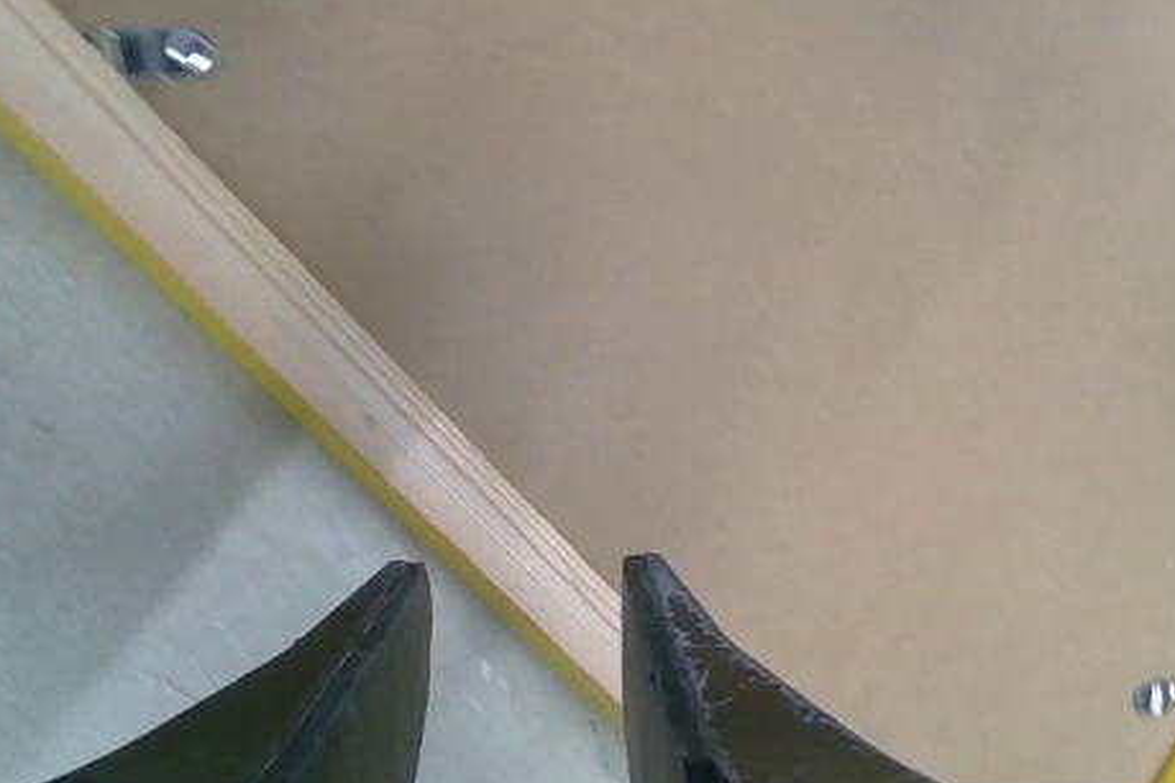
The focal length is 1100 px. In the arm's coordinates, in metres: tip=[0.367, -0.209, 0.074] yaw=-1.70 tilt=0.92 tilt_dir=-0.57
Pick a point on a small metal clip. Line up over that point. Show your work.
Small metal clip: at (149, 52)
Going straight down, the gripper lands at: (380, 522)
Offset right in the image ≈ -0.039 m
Offset up in the image ≈ 0.078 m
Image right, in the arm's axes = (cos(yaw), sin(yaw)) = (cos(-1.70), sin(-1.70)) = (-0.129, -0.992)
Image up, in the arm's axes = (-sin(yaw), cos(yaw)) = (0.992, -0.129)
Move = offset right × image right + offset up × image up = -0.039 × (-0.129, -0.992) + 0.078 × (0.992, -0.129) = (0.082, 0.029) m
Goal = tip + move = (0.367, -0.209) + (0.082, 0.029) = (0.449, -0.180) m
Length of the move = √(0.082² + 0.029²) = 0.087 m
Lined up to begin with (within 0.02 m)? 0.087 ≥ 0.02, so no
